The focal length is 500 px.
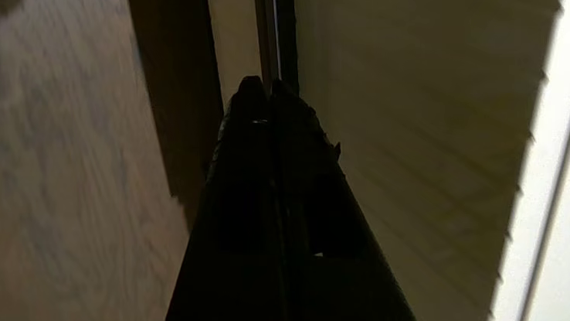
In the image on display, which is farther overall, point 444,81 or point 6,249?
point 6,249

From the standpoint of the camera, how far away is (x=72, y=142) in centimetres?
53.0

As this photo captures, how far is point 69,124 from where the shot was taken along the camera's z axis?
0.519 meters

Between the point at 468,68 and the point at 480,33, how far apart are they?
1.3cm

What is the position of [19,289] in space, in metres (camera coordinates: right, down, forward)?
(-0.329, 0.160, 0.587)

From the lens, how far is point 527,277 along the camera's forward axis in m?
0.204

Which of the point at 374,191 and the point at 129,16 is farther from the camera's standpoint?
the point at 129,16

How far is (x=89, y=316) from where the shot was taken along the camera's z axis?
0.663 meters

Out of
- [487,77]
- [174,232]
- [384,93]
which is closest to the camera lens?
[487,77]

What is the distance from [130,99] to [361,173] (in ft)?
1.190

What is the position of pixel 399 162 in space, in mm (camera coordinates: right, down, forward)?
(49, 0, 226)

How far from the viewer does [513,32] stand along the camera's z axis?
15.2 centimetres

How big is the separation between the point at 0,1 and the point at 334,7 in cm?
35.8

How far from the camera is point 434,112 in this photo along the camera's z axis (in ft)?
0.639

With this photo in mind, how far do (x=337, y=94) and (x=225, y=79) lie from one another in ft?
0.672

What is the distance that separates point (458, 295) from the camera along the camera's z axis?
8.77 inches

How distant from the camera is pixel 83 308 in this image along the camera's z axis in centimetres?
64.9

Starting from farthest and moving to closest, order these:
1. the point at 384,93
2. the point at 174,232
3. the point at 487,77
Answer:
the point at 174,232
the point at 384,93
the point at 487,77

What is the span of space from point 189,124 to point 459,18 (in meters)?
0.464

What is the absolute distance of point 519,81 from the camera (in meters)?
0.156

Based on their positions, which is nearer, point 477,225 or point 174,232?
point 477,225

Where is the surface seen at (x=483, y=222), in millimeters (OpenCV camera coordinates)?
(71, 22, 193)
